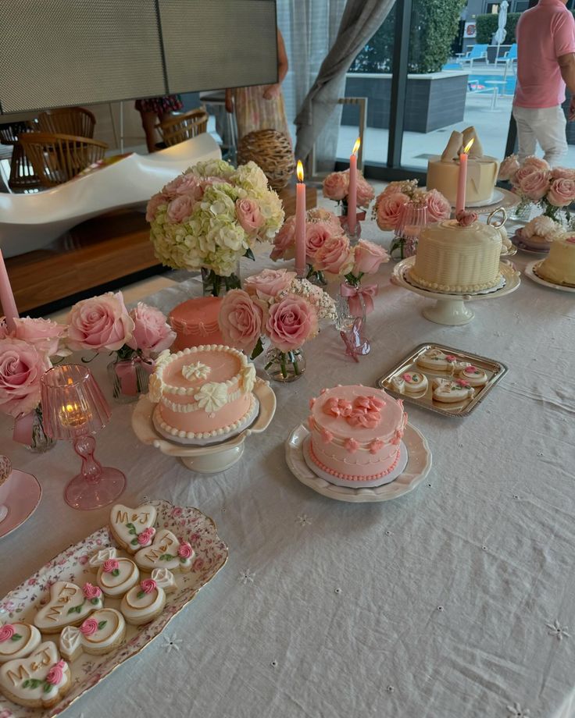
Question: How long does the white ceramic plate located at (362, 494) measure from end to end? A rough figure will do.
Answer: 0.20 m

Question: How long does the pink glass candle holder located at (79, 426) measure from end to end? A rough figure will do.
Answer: 0.20 m

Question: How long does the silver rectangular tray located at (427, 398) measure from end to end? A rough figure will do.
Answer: 0.23 m

